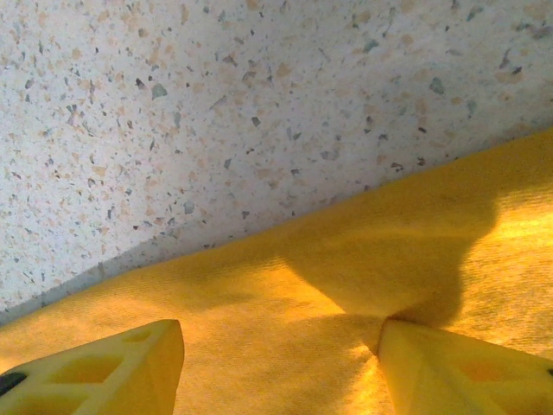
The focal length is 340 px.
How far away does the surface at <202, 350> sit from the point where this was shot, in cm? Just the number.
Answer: 11.4
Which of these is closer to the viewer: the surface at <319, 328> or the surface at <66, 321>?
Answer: surface at <319, 328>
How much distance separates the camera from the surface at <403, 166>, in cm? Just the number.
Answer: 8.0
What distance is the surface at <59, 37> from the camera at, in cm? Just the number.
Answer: 10.6
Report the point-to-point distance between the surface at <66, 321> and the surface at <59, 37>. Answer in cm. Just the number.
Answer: 10.4
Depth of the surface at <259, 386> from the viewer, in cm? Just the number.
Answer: 11.1
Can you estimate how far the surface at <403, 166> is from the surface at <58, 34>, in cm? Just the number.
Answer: 11.2
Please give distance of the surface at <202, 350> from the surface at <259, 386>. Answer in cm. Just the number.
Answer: 2.2
